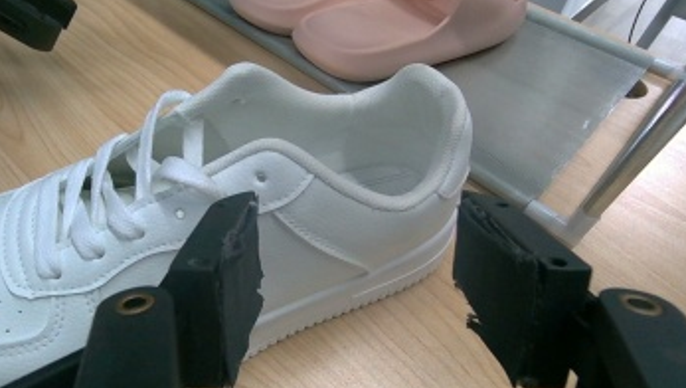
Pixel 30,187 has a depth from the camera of 17.0 centimeters.
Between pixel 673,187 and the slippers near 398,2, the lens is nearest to pixel 673,187.
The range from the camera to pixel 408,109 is 21.3 centimeters.
